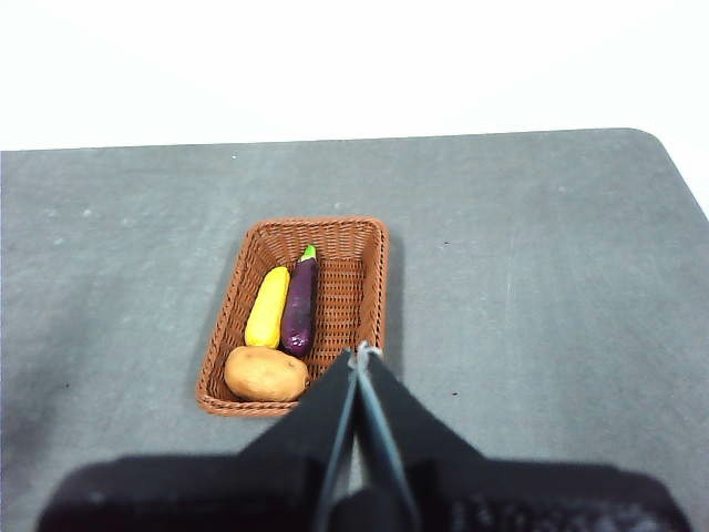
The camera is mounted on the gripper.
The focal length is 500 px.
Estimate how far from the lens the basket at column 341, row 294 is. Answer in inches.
Its depth is about 25.8 inches.
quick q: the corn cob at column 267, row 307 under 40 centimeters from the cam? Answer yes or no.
no
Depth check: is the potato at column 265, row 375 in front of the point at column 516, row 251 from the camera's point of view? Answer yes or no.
yes
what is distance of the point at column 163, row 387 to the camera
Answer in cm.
That's 58.6 centimeters.
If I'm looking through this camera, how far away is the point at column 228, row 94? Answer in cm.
I'd estimate 84.6 centimeters.
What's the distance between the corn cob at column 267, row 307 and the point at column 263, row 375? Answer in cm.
About 9.8 centimeters apart.
